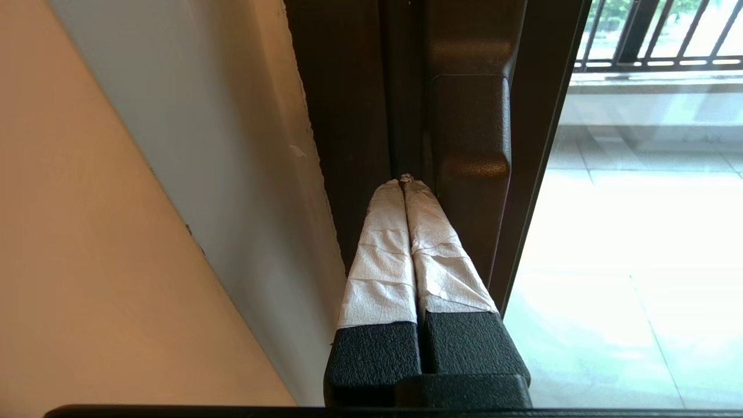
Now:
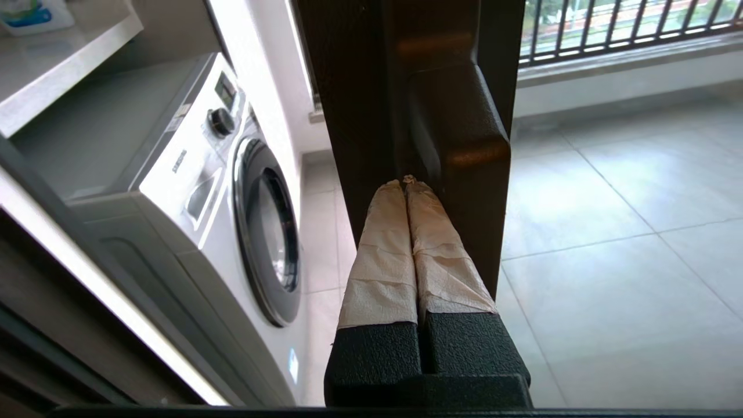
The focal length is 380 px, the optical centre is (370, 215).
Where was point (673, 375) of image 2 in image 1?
out of view
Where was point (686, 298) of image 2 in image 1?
out of view
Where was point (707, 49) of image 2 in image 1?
out of view
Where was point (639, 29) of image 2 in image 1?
out of view
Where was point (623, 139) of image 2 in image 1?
out of view
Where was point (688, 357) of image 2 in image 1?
out of view
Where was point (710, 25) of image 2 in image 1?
out of view
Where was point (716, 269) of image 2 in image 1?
out of view
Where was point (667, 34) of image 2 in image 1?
out of view
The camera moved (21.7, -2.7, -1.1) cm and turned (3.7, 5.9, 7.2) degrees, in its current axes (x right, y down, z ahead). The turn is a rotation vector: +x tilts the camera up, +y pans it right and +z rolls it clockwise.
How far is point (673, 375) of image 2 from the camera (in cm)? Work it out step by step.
Match in image 1: out of view, so can't triangulate
Depth by eye ≈ 105.2 cm
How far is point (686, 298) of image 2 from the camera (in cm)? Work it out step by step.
Match in image 1: out of view, so can't triangulate
Depth by eye ≈ 120.1 cm
